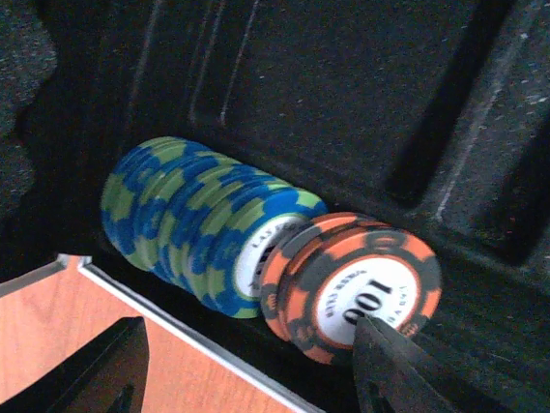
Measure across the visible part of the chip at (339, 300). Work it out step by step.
Physical size ≈ 3.9 cm
Edges: (286, 325), (434, 256)
Apparent size = √((434 − 286)² + (325 − 256)²) = 163 px
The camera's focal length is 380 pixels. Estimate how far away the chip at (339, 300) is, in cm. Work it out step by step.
Depth = focal length × physical size / apparent size = 380 × 3.9 / 163 = 9.1 cm
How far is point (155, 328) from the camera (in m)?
0.155
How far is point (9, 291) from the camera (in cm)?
10.1
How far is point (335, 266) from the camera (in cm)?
8.7
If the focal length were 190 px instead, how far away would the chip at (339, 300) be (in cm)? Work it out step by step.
Depth = focal length × physical size / apparent size = 190 × 3.9 / 163 = 4.5 cm
